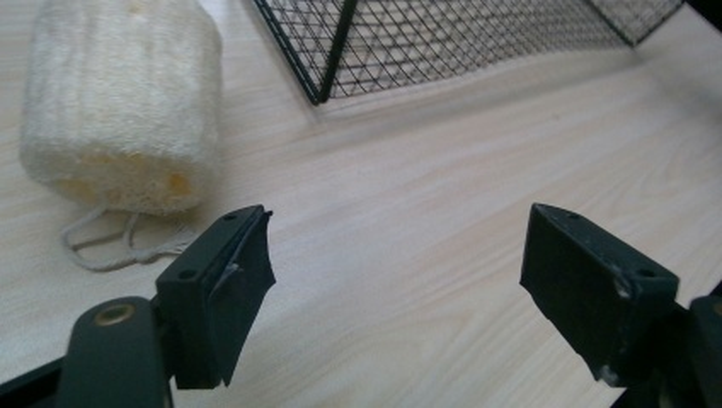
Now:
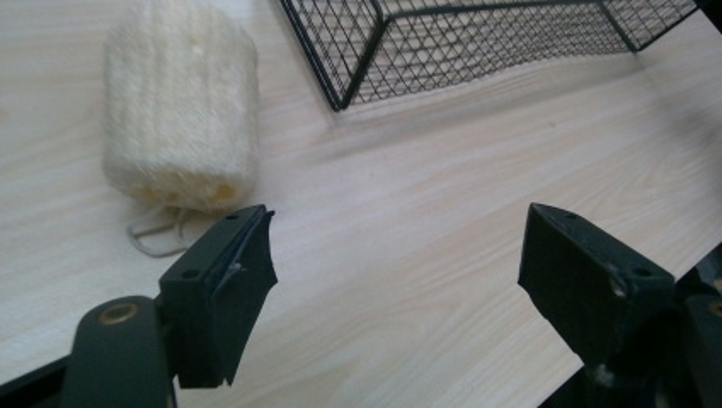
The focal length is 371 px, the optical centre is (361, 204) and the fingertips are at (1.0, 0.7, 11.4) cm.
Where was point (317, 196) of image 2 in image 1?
[298, 197]
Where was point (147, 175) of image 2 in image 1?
[68, 158]
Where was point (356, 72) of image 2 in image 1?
[331, 55]
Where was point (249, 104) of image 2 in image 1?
[206, 83]
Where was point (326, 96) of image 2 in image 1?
[304, 90]
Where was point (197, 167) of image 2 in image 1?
[133, 146]
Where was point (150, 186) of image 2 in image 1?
[79, 176]
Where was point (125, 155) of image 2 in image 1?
[39, 133]
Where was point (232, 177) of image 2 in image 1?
[181, 161]
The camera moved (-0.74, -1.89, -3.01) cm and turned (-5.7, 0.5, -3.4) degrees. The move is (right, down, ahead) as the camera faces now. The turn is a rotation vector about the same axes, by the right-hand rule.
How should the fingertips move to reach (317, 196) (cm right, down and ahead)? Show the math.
In image 1: (298, 197)
Lens distortion: small
Without the rotation = (298, 197) rotated by (5.7, -0.5, 3.4) degrees = (296, 156)
Disparity in y = 156 − 196 = -40 px
Pixels from centre = 156 − 204 = -48 px
Depth = (focal length × move down − pixels from centre × move ahead) ÷ disparity = (371 × (-1.89) − (-48) × (-3.01)) ÷ (-40) = (-701.19 − 144.48) ÷ (-40) = -845.67 ÷ (-40) = 21.1 cm
Right of the camera = (x − centre x) × depth ÷ focal length = (317 − 361) × 21.1 ÷ 371 = -2.5 cm
Down from the camera = (y − centre y) × depth ÷ focal length = (196 − 204) × 21.1 ÷ 371 = -0.5 cm
Offset = (right, down, depth) − fingertips = (-2.5, -0.5, 21.1) − (1.0, 0.7, 11.4) = (-3.5, -1.2, 9.7) cm
Would the fingertips close on that exact spot? no
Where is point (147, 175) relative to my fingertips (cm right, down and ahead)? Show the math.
In image 1: (68, 158)
Lens distortion: small
Without the rotation = (68, 158) rotated by (5.7, -0.5, 3.4) degrees = (61, 101)
Disparity in x = 61 − 147 = -86 px
Pixels from centre = 61 − 361 = -300 px
Depth = (focal length × move right − pixels from centre × move ahead) ÷ disparity = (371 × (-0.74) − (-300) × (-3.01)) ÷ (-86) = (-274.54 − 903) ÷ (-86) = -1177.54 ÷ (-86) = 13.7 cm
Right of the camera = (x − centre x) × depth ÷ focal length = (147 − 361) × 13.7 ÷ 371 = -7.9 cm
Down from the camera = (y − centre y) × depth ÷ focal length = (175 − 204) × 13.7 ÷ 371 = -1.1 cm
Offset = (right, down, depth) − fingertips = (-7.9, -1.1, 13.7) − (1.0, 0.7, 11.4) = (-8.9, -1.8, 2.3) cm
Would the fingertips close on that exact spot? no
